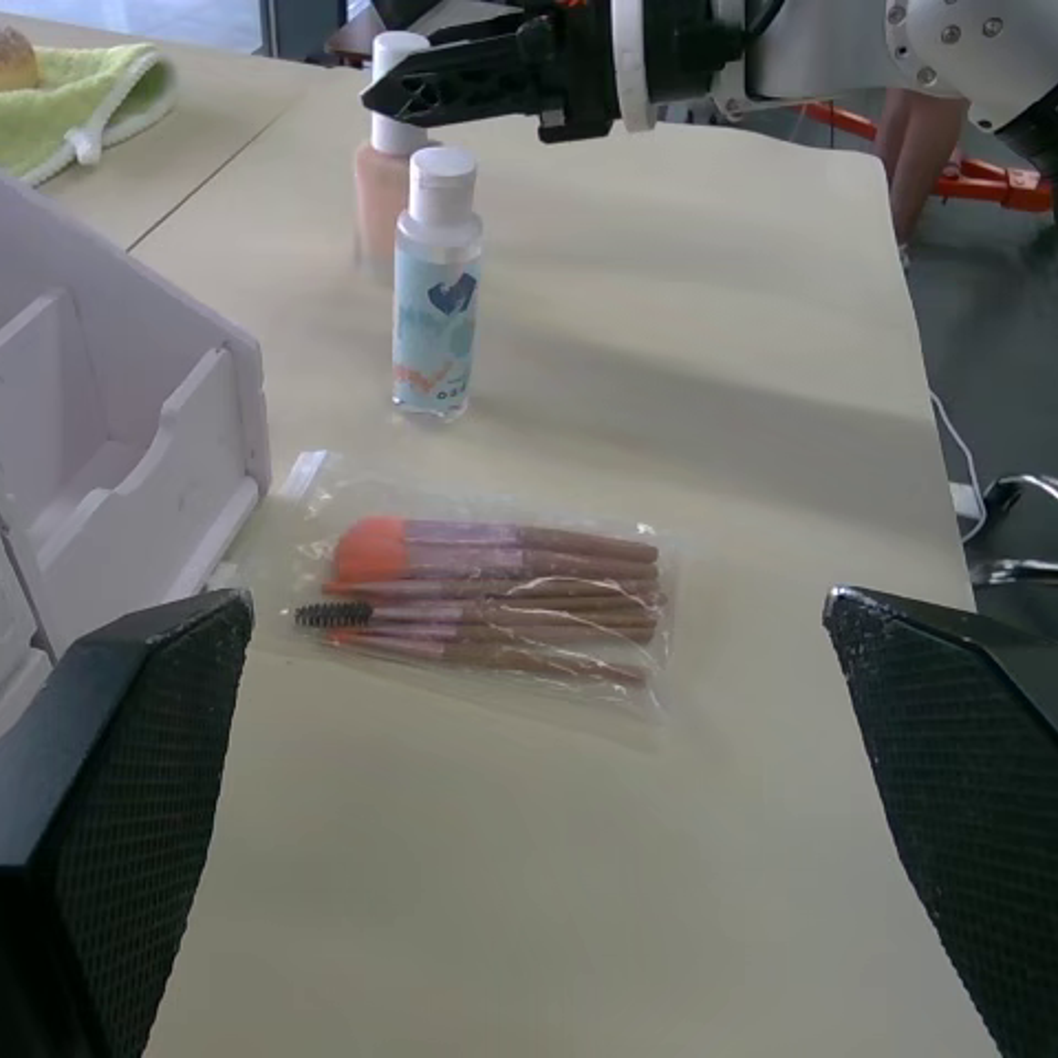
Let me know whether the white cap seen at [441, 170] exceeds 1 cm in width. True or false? true
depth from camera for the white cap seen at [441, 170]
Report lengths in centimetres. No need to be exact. 28
